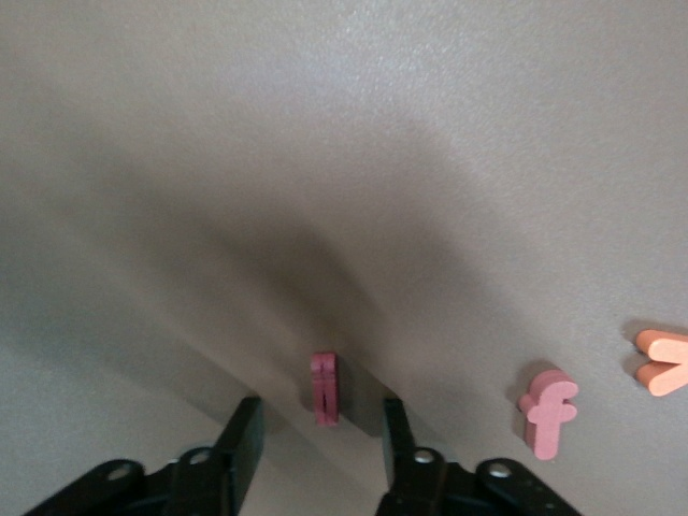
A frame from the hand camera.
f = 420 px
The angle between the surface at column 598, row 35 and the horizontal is 0°.
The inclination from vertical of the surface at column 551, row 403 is 84°.
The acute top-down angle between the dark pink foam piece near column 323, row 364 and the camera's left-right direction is 87°.
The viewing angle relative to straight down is 17°.
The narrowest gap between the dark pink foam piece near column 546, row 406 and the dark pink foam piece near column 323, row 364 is 6.3 cm.
